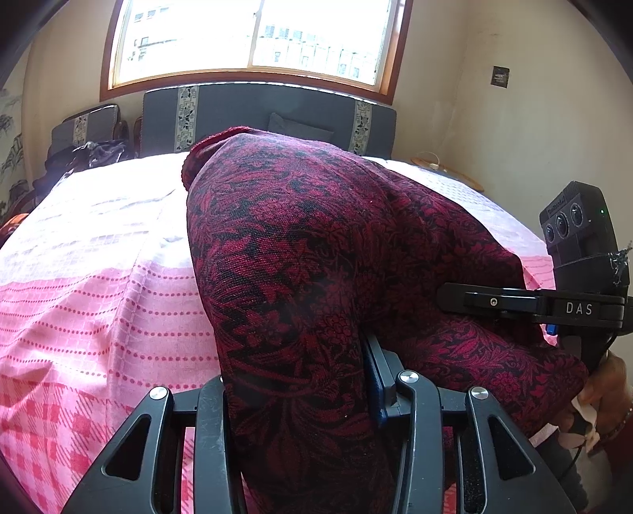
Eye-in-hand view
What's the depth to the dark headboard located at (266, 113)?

~1.109 m.

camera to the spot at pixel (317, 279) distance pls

~0.082 m.

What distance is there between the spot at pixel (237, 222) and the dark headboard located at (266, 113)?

~1.332 m.

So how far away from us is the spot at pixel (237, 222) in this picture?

~0.082 m.

